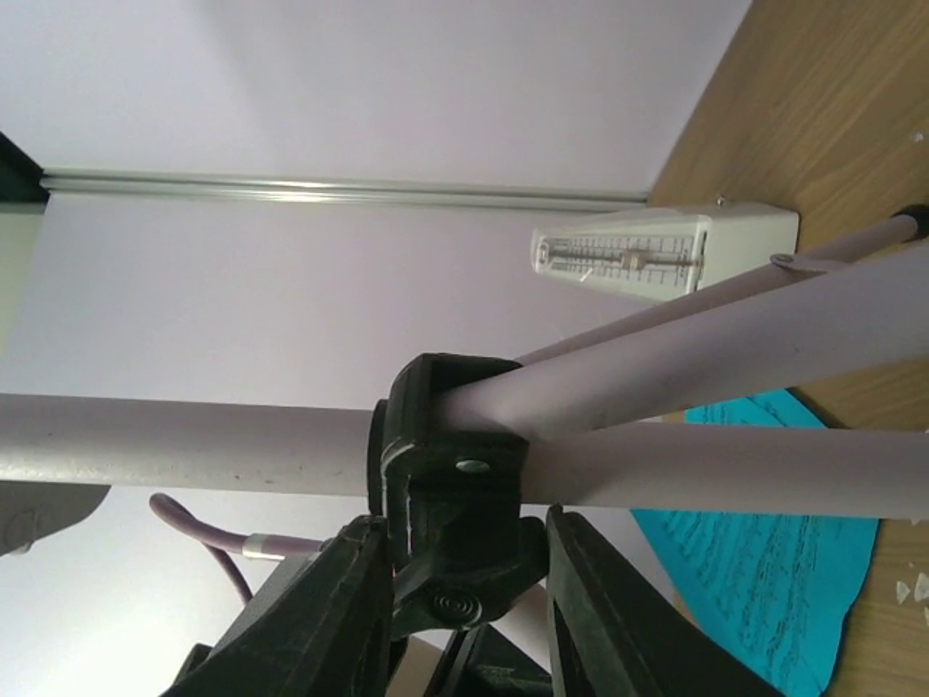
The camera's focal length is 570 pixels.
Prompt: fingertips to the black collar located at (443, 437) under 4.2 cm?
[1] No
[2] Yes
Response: 2

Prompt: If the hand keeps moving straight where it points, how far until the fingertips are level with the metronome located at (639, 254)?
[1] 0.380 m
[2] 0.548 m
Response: 1

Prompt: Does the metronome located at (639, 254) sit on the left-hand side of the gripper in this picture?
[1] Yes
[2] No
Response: 2

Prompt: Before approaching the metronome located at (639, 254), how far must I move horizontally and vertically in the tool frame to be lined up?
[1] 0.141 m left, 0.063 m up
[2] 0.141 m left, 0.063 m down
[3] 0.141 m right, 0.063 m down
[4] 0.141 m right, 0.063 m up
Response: 3

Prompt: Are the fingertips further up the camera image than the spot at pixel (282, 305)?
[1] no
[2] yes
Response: 1

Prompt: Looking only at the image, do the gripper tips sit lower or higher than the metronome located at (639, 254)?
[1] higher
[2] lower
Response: 2

